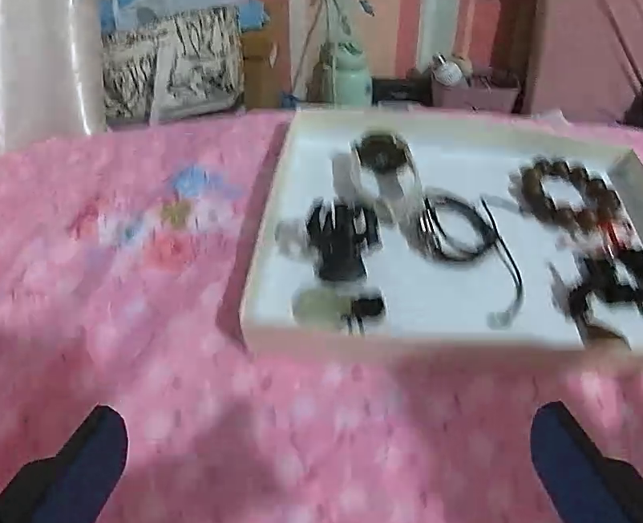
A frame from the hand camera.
Of the surface at (543, 156) and the surface at (494, 56), the one nearer the lens is the surface at (543, 156).
Seen from the camera, the surface at (491, 418) lies at a depth of 10 in.
The distance separating the surface at (36, 505) and the surface at (543, 156) is roughly 18 in.
The distance separating the surface at (491, 418) and the surface at (390, 308) is roughly 4 in.
The depth at the surface at (63, 395) is 10 in.
The estimated distance from the surface at (494, 56) to the surface at (63, 395) is 45 in.
Comparing the surface at (390, 308) and the surface at (36, 505), the smaller distance from the camera belongs to the surface at (36, 505).
The z-distance from the camera to the surface at (392, 295) is 13 in.
